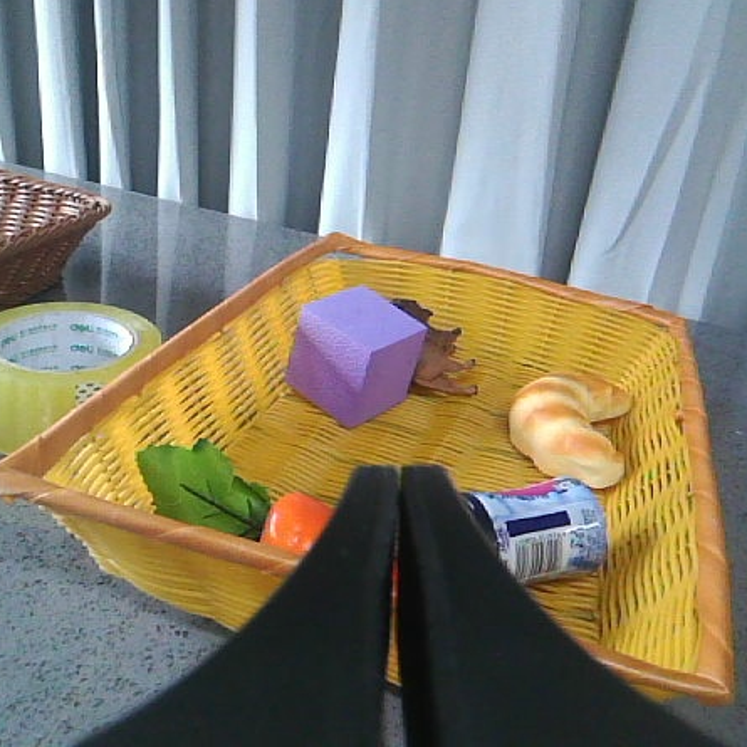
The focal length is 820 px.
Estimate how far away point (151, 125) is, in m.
0.887
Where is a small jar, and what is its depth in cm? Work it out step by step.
Location: (546, 527)
Endpoints: (530, 485), (545, 580)
Apparent span = √((545 - 530)² + (580 - 485)²) = 96 px
Real span ≈ 4.4 cm
Depth = focal length · real span / apparent span = 820 · 4.4 / 96 = 37.6 cm
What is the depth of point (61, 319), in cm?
52.0
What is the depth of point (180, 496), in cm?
36.0
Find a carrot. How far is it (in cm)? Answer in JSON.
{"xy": [296, 521], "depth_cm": 36.3}
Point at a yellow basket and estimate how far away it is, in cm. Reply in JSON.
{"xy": [650, 616], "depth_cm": 35.6}
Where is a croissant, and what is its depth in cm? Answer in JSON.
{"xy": [554, 410], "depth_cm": 50.2}
